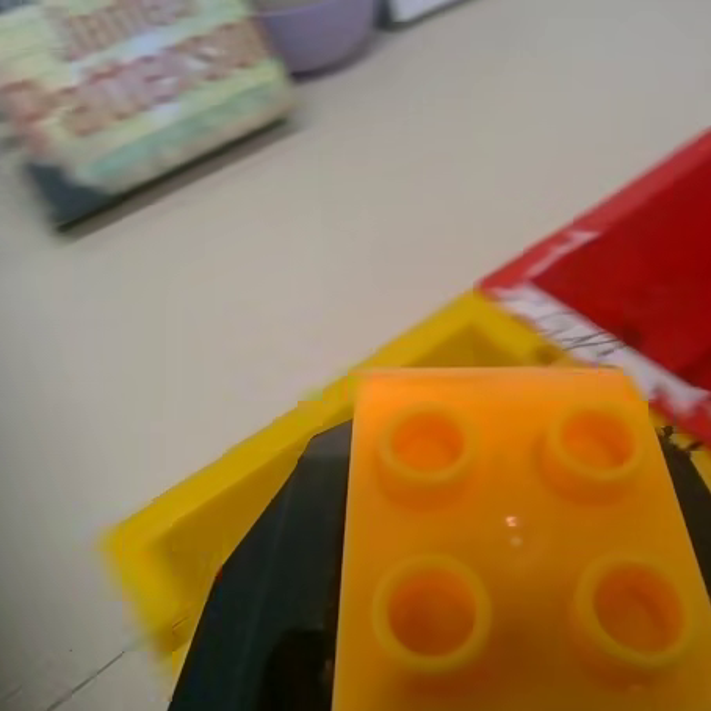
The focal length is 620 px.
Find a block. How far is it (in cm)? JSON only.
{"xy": [525, 606], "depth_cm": 5.9}
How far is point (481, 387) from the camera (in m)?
0.073
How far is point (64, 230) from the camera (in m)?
0.379
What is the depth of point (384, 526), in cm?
6.3
